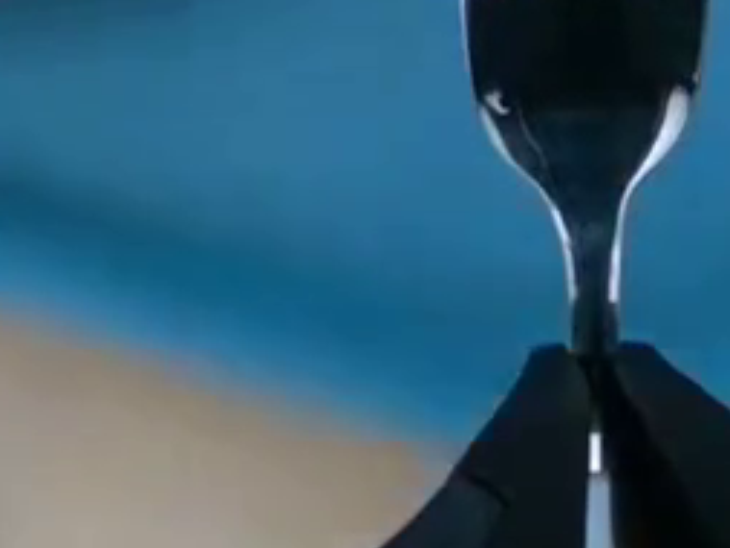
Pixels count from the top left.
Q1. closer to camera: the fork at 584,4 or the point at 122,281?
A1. It's the fork at 584,4.

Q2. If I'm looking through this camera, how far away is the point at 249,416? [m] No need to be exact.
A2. 0.22 m or so.

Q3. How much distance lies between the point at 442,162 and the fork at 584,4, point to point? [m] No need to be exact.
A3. 0.09 m or so.

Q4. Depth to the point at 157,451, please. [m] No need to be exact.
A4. 0.22 m from the camera.

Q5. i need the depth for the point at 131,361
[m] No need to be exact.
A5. It's roughly 0.22 m from the lens.

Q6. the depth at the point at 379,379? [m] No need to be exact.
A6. Maybe 0.18 m.

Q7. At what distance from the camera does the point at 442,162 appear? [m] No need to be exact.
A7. I'd estimate 0.20 m.

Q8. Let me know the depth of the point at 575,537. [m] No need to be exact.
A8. Close to 0.06 m.

